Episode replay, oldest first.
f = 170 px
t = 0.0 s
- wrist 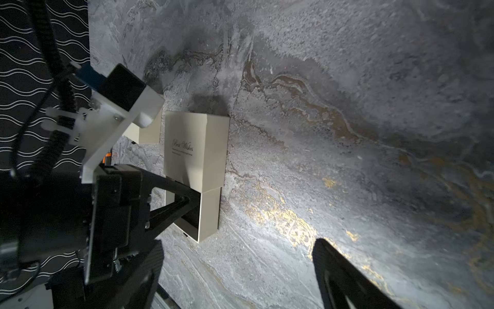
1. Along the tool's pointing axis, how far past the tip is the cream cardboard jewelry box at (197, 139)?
10.8cm.
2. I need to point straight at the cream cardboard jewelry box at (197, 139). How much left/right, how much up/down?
4.6cm to the left, 1.6cm up.
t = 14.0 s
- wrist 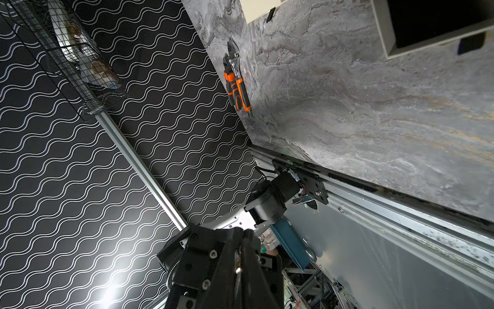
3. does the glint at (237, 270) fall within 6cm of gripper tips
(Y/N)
Y.
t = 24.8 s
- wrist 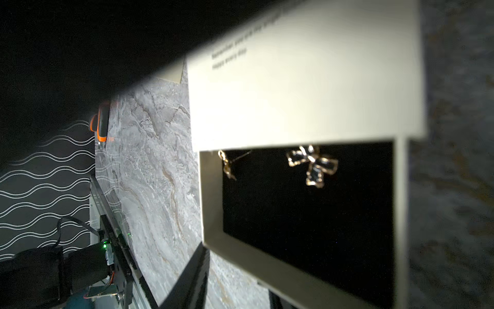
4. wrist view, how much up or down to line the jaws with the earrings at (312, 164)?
4.7cm up.
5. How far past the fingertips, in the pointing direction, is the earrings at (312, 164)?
0.7cm.
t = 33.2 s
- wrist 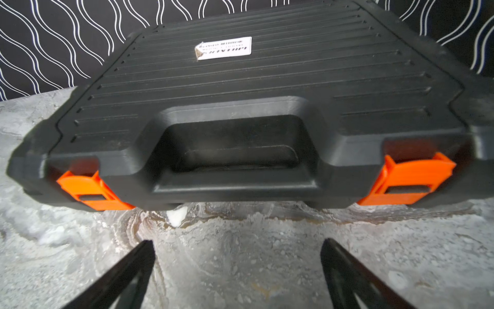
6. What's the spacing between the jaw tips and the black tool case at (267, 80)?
11.8cm.
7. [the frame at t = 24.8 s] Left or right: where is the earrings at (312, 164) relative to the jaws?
Right.
